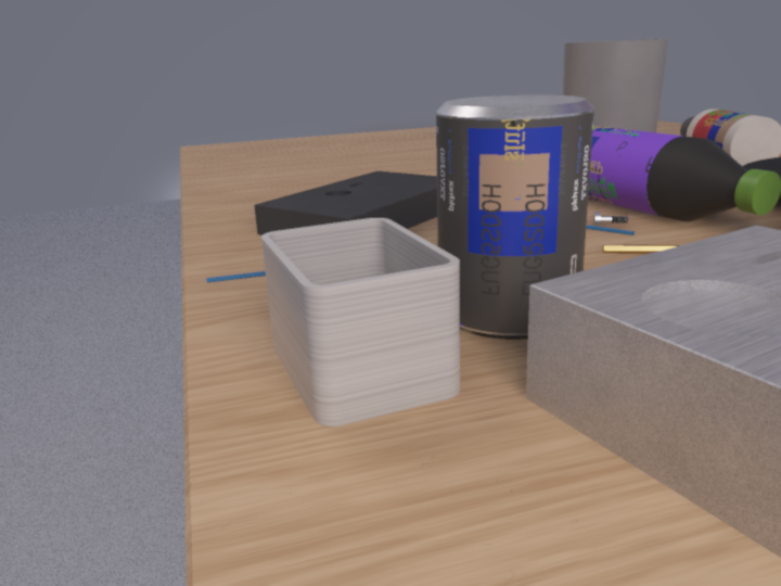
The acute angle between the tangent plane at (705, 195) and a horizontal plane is 77 deg.
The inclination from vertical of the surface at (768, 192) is 0 deg.
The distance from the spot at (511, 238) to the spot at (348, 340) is 9.9 centimeters.
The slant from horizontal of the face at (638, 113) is 88 deg.
